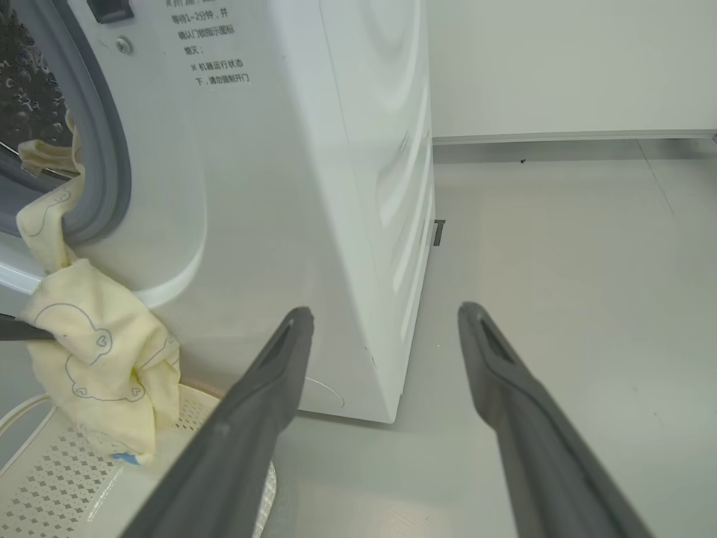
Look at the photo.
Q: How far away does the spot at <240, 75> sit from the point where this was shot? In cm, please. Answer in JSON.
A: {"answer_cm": 17.9}
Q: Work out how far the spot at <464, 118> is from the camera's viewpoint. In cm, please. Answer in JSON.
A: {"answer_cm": 78.1}
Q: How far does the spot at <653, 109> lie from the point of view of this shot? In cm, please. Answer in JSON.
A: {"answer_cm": 69.2}
